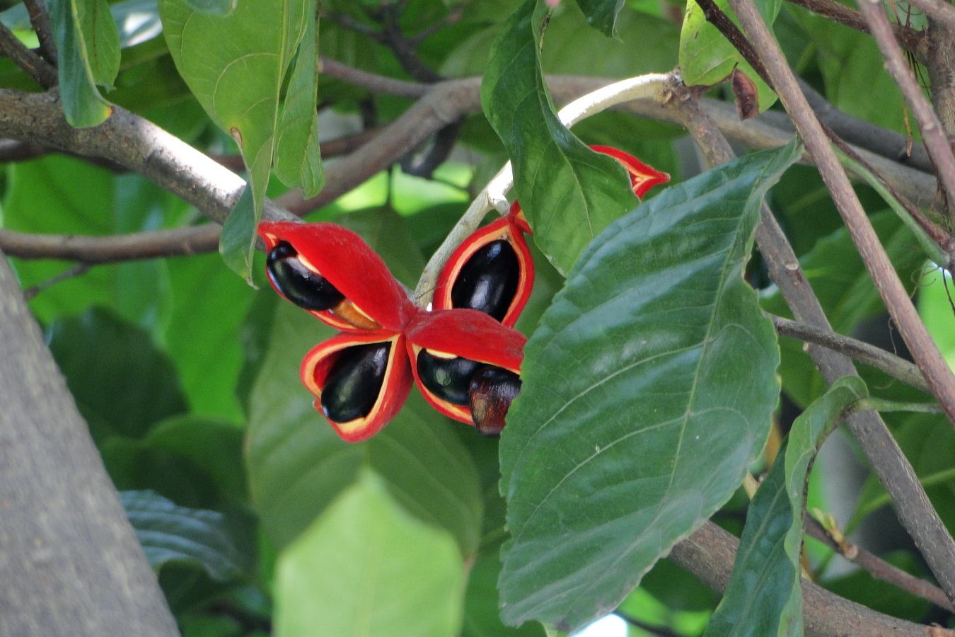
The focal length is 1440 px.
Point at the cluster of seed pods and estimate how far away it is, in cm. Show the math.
Position in the image: (408, 333)
Edge pixels: (302, 361), (668, 178)
Span in the image = √((668 - 302)² + (361 - 178)²) = 409 px
True span ≈ 11.8 cm
Depth = focal length × true span / span in the image = 1440 × 11.8 / 409 = 41.5 cm
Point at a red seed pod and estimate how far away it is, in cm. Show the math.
Position in the image: (333, 275)
Edge pixels: (259, 229), (406, 321)
Span in the image = √((406 - 259)² + (321 - 229)²) = 173 px
True span ≈ 4.9 cm
Depth = focal length × true span / span in the image = 1440 × 4.9 / 173 = 40.8 cm
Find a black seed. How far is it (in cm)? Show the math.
Position in the image: (488, 280)
Edge pixels: (470, 308), (511, 245)
Span in the image = √((511 - 470)² + (308 - 245)²) = 75 px
True span ≈ 2.2 cm
Depth = focal length × true span / span in the image = 1440 × 2.2 / 75 = 42.2 cm
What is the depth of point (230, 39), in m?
0.39
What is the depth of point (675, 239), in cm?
37.2
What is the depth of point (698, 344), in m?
0.37
